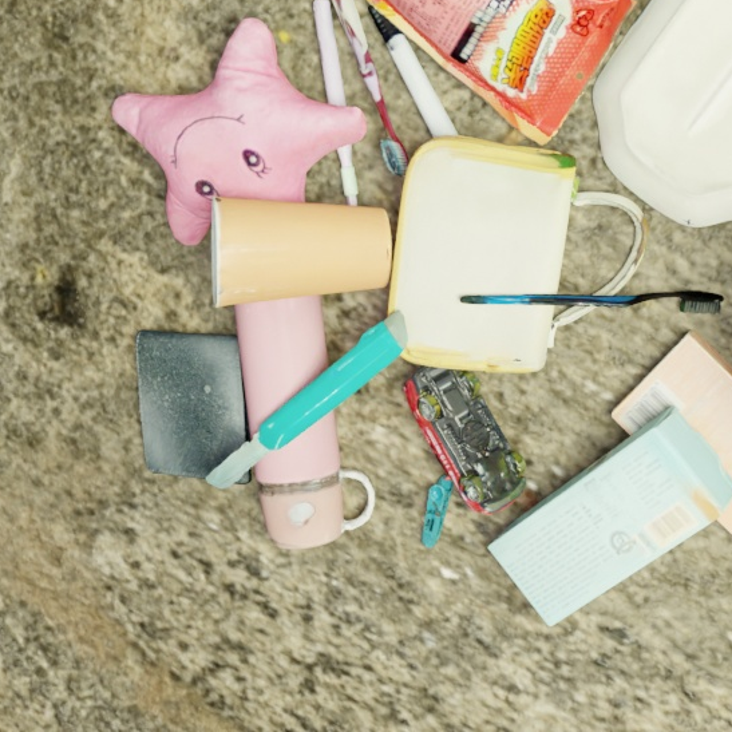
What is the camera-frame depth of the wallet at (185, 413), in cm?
97.0
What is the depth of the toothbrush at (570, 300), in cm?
86.7
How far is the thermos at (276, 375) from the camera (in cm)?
93.5
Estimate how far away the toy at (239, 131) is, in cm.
91.8
